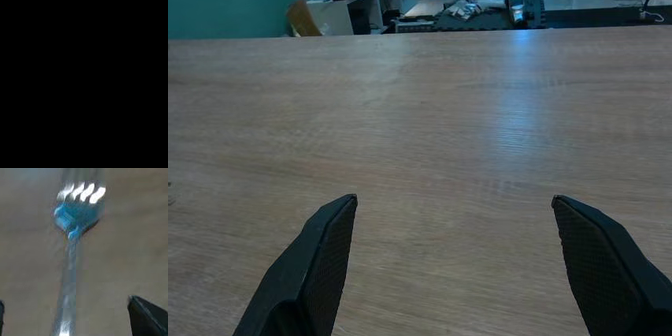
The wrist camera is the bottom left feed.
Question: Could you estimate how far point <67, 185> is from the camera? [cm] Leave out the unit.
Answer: 19.0

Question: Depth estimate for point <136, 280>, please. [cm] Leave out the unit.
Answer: 14.9

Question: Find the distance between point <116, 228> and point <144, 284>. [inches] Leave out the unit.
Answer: 1.4

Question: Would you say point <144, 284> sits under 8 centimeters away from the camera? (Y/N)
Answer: N.

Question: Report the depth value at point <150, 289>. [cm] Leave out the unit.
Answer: 14.6

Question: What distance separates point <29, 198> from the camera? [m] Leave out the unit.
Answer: 0.182

